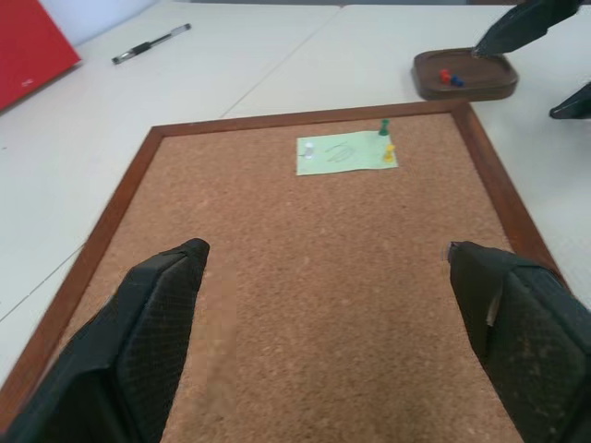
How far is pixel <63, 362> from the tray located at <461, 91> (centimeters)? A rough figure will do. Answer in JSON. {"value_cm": 36}
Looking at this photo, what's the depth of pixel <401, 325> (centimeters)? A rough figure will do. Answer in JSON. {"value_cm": 18}
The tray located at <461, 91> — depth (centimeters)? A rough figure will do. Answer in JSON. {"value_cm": 33}
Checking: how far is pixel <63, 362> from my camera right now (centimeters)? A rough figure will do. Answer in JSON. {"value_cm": 6}
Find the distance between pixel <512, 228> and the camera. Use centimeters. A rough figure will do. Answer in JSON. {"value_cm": 21}
